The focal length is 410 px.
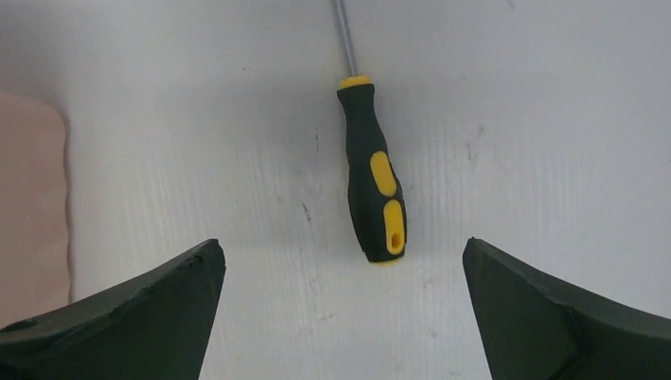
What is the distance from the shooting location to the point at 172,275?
10.7 cm

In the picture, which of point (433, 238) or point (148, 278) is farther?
point (433, 238)

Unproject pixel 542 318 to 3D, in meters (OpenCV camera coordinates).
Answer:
(0.045, 0.028, 0.086)

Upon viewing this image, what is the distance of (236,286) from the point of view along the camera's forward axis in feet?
0.825

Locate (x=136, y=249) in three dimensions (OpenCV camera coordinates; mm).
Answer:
(-119, 36, 249)

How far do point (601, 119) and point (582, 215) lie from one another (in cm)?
5.7

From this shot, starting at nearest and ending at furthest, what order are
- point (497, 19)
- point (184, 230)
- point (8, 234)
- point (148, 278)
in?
point (148, 278) → point (8, 234) → point (497, 19) → point (184, 230)

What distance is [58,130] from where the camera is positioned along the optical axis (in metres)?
0.232

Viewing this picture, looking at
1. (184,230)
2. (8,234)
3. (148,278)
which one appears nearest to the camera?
(148,278)

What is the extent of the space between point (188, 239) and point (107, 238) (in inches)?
1.93

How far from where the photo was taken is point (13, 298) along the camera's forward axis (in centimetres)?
20.2

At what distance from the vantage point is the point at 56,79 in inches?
9.19

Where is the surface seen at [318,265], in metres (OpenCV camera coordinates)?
(-0.010, 0.045, 0.248)

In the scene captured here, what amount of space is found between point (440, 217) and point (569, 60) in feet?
0.374

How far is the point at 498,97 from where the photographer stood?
0.753ft

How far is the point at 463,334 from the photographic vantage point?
0.828 ft

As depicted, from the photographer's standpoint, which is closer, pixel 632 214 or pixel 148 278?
pixel 148 278

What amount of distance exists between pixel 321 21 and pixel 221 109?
74 millimetres

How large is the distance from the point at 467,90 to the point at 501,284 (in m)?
0.147

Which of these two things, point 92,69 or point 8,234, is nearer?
point 8,234

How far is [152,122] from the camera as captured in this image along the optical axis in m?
0.236

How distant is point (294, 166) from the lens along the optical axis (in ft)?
0.783

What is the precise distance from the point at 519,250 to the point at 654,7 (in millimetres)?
154
